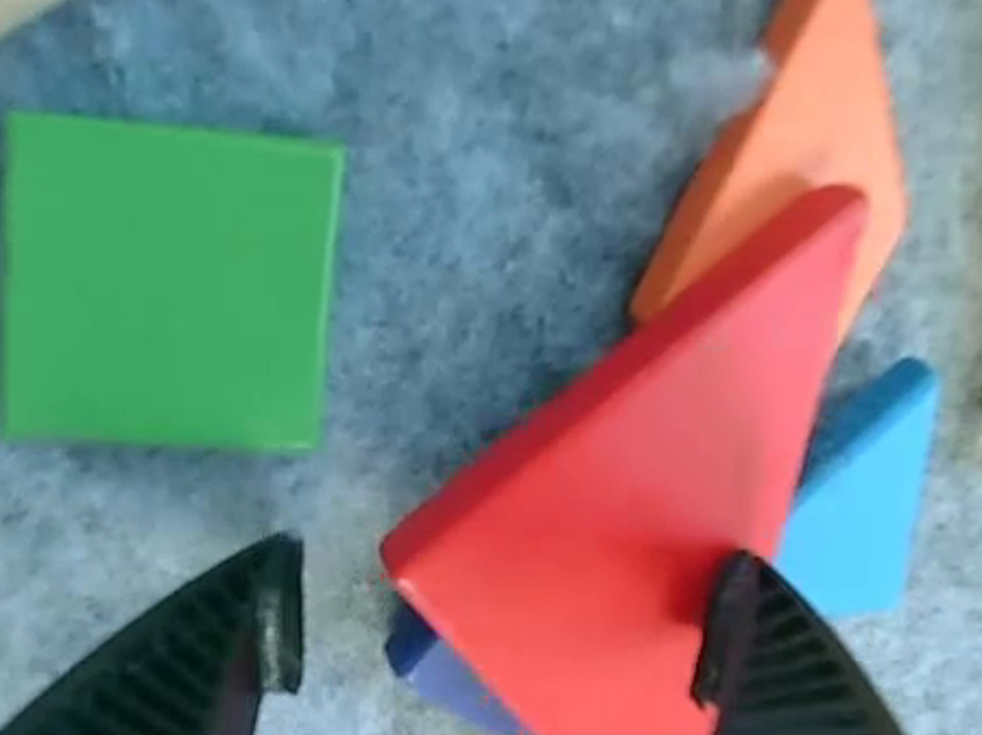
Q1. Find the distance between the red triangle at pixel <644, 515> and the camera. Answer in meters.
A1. 0.109

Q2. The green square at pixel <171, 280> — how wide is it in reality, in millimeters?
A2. 34

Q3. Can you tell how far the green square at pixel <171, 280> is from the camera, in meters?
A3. 0.105

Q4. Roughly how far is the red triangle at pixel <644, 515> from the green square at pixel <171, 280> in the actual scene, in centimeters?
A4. 5.8

